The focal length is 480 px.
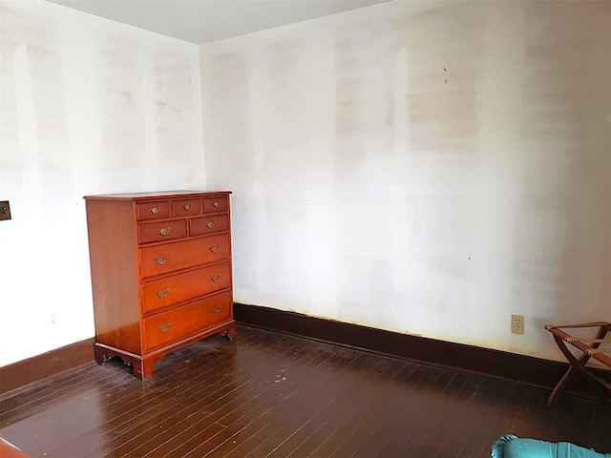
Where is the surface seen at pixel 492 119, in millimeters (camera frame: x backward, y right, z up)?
(-2715, 1066, 624)

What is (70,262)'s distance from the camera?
3.04 meters

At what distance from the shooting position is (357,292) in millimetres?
3326

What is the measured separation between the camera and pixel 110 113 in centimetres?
323

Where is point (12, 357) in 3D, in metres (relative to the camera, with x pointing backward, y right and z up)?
(-2.76, -1.70, -0.74)

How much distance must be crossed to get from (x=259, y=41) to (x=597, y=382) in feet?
10.1

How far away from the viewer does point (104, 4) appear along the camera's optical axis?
2.91 m

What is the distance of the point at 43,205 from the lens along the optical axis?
2881 millimetres

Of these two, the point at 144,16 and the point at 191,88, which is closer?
the point at 144,16

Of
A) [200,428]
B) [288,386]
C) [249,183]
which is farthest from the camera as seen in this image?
[249,183]

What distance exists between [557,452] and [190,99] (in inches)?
134

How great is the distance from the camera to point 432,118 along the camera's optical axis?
2898 millimetres

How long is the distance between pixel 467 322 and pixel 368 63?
1.77 metres

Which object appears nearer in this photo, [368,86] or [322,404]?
[322,404]

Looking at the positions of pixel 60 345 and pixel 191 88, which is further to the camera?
pixel 191 88

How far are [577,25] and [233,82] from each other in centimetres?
235

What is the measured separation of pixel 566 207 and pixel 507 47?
37.0 inches

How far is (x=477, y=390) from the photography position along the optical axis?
8.77 ft

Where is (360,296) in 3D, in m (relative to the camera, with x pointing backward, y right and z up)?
(-3.32, 0.38, -0.47)

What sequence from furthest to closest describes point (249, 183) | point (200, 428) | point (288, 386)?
point (249, 183)
point (288, 386)
point (200, 428)

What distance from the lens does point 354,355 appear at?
10.6 feet

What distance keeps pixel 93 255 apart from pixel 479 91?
260 cm

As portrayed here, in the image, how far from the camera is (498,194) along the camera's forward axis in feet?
8.98
